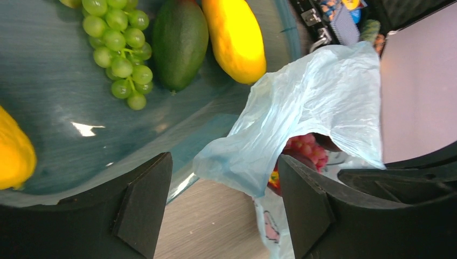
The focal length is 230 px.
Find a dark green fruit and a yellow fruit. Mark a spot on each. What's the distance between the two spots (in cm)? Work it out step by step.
Dark green fruit: pixel (180, 33), depth: about 22.7 cm
Yellow fruit: pixel (235, 34), depth: about 27.2 cm
Gap in the image plane: about 5.8 cm
Depth gap = 27.2 - 22.7 = 4.5 cm
Total distance = sqrt(gap in the image plane^2 + depth gap^2) = sqrt(5.8^2 + 4.5^2) = 7.3 cm
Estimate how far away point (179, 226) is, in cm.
29.1
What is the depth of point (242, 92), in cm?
34.7
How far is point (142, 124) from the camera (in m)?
0.261
